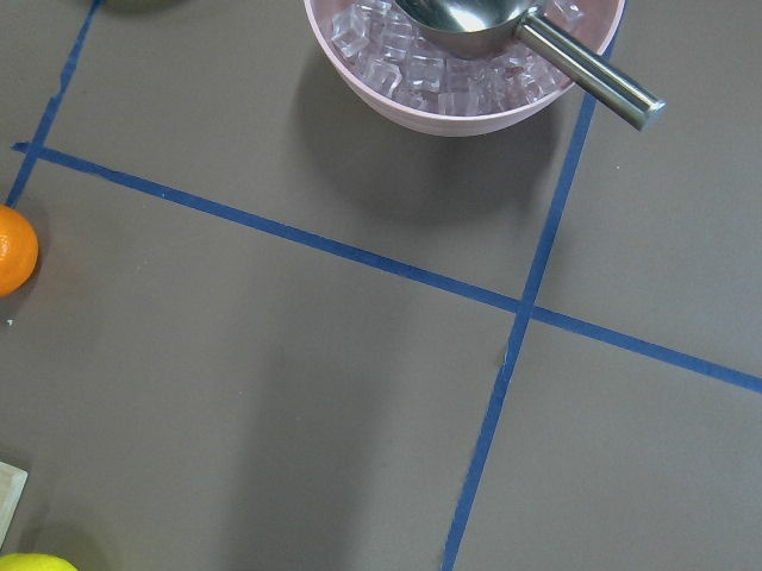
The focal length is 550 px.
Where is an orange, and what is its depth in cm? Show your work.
Location: (19, 249)
Edges: (19, 214), (19, 287)
Span in the image = 287 − 214 = 73 px
Physical span ≈ 5.3 cm
Depth = focal length × physical span / span in the image = 550 × 5.3 / 73 = 39.9 cm
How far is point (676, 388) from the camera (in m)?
0.39
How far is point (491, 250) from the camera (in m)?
0.41
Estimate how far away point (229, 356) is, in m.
0.40
